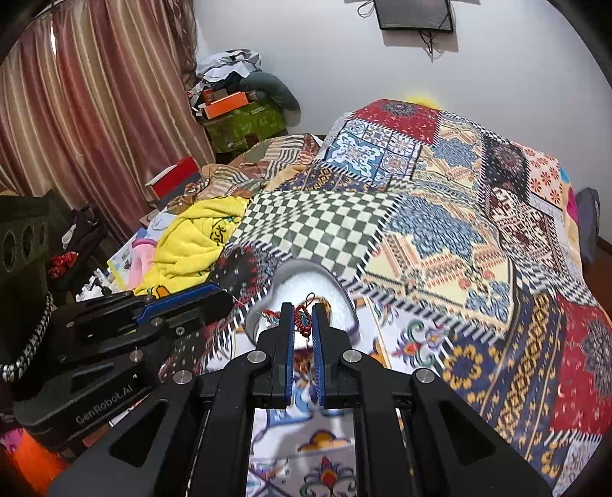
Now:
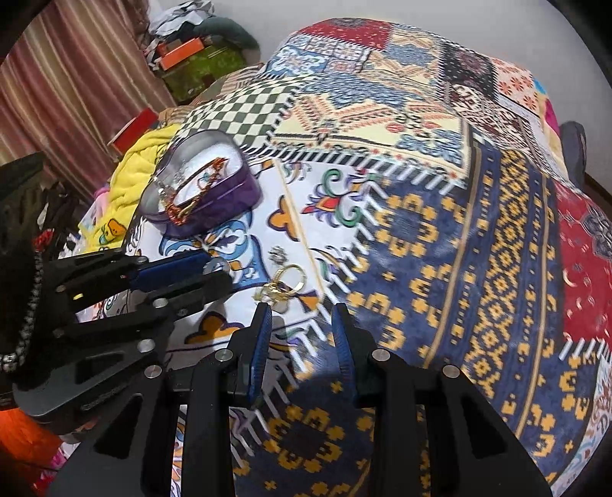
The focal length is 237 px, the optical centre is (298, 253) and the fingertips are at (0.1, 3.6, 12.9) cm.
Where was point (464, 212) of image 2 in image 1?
[501, 356]
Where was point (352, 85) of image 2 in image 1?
[429, 224]
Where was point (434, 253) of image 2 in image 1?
[476, 385]
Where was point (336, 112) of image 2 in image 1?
[421, 262]
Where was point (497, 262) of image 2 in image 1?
[515, 386]
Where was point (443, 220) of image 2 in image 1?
[486, 362]
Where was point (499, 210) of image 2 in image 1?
[523, 351]
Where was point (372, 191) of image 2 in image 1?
[444, 343]
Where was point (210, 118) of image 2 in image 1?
[295, 230]
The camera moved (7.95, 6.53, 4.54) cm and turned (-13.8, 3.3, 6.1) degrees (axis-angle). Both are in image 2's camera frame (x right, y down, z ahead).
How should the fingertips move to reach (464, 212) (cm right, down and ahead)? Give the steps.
Match in image 1: (501, 356)
Lens distortion: too large to triangulate
Depth by eye ≈ 12.7 cm
Right of the camera ≈ 11.1 cm
Down from the camera ≈ -2.7 cm
Offset = (right, down, depth) - fingertips = (11.1, -2.7, 12.7) - (0.1, 3.6, 12.9) = (11.0, -6.3, -0.2) cm
Between the fingers? no
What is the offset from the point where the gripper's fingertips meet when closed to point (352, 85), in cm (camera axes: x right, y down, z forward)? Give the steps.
Match in image 1: (429, 224)
Lens distortion: too large to triangulate
Depth by eye ≈ 19.7 cm
Right of the camera ≈ 5.6 cm
Down from the camera ≈ -17.4 cm
Offset = (right, down, depth) - fingertips = (5.6, -17.4, 19.7) - (0.1, 3.6, 12.9) = (5.5, -21.0, 6.8) cm
Between the fingers? no
